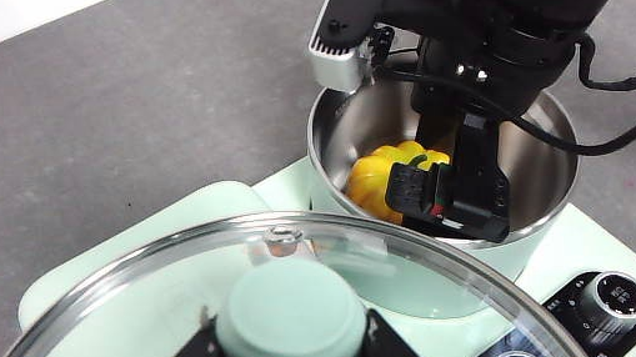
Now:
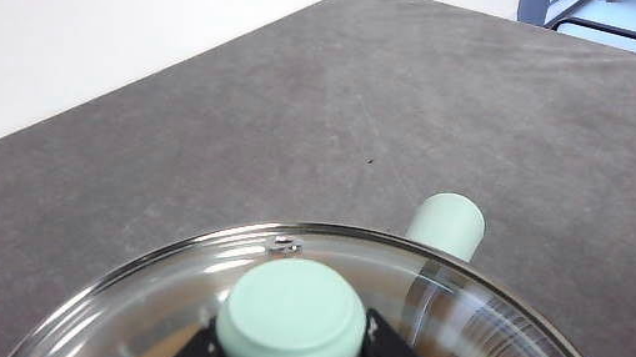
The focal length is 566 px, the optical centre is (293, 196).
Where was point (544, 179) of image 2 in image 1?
[627, 37]
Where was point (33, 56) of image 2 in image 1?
out of view
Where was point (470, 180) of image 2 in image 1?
hidden
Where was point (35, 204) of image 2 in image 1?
[239, 11]
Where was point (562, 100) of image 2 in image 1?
out of view
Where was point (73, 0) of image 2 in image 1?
out of view
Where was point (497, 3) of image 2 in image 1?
out of view
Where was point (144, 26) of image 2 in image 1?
out of view
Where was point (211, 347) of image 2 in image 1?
on the gripper
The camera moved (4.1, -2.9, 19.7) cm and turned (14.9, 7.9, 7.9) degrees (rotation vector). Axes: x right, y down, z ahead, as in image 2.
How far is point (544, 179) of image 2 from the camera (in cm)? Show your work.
Match in image 1: (627, 37)
Lens distortion: small
Corrected for the turn = (627, 37) rotated by (-14.9, -7.9, -7.9) degrees = (505, 159)
Parallax in x = 505 - 544 = -39 px
Pixels from centre = 505 - 293 = 212 px
Depth = (focal length * move right - pixels from centre * move ahead) / parallax = (566 * 4.1 - 212 * 19.7) / (-39) = (2320.6 - 4176.4) / (-39) = -1855.8 / (-39) = 47.6 cm
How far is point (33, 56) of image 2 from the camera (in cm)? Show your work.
Match in image 1: out of view, so can't triangulate
Depth: about 53.4 cm
